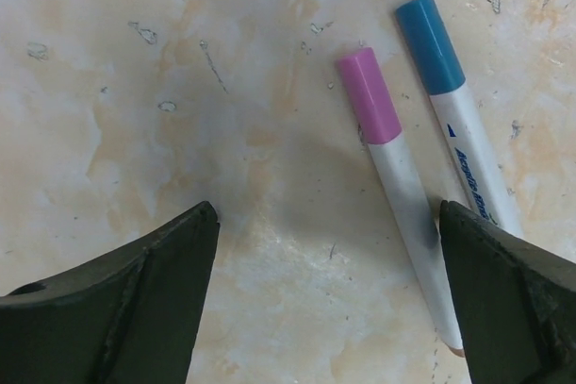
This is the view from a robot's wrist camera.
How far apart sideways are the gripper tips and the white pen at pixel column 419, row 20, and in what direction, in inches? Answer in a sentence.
To be in line with the white pen at pixel column 419, row 20, the fingertips should slide 1.1 in right.
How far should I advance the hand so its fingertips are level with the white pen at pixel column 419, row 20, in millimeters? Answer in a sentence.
Along the gripper's pointing direction, the white pen at pixel column 419, row 20 lies ahead of the fingertips by 31 mm.
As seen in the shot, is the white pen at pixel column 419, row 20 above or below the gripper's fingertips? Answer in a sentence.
The white pen at pixel column 419, row 20 appears above the gripper's fingertips in the shot.
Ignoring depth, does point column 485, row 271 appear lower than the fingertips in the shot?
Yes.
